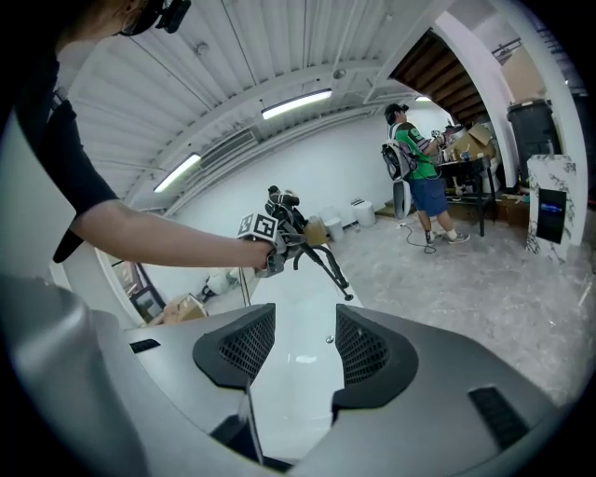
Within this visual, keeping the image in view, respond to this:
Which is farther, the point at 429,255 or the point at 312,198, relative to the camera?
the point at 312,198

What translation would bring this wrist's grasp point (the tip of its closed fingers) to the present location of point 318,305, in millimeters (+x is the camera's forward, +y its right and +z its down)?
(1177, 118, 598)

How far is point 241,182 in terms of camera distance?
119.55 inches

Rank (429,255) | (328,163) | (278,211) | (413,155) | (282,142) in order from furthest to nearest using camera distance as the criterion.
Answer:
(328,163) > (282,142) > (278,211) > (429,255) > (413,155)

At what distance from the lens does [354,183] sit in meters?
3.231

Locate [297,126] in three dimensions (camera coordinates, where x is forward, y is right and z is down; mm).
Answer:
(2567, -194, -2404)

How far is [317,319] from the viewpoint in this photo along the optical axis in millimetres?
1130

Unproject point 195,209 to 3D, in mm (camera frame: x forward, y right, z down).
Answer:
(3089, -2914, -751)

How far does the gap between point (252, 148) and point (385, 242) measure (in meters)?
3.042

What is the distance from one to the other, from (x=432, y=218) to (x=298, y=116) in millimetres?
3348

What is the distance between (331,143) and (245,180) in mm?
2208

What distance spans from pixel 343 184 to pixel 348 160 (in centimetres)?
62.1

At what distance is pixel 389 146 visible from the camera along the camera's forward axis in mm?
1153

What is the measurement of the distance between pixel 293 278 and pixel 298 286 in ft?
0.351

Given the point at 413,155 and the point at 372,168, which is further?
the point at 372,168

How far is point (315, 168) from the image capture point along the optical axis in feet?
10.138

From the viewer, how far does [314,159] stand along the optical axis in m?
3.042

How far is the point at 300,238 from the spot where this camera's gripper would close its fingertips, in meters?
0.305

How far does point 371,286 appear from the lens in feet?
4.533

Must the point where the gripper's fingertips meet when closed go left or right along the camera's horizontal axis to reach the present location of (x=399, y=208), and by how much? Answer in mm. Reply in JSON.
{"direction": "right", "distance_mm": 1092}

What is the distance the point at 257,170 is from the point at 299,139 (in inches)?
47.56

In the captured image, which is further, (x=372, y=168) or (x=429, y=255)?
(x=372, y=168)

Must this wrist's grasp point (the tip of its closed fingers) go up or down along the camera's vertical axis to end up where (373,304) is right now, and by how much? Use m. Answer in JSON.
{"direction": "down", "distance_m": 0.559}

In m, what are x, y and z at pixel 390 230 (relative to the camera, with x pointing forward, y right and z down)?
(2.296, 1.499, -0.129)

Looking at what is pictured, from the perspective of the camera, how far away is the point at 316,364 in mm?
761

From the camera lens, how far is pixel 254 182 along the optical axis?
3.063 metres

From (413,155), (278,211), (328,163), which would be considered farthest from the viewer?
(328,163)
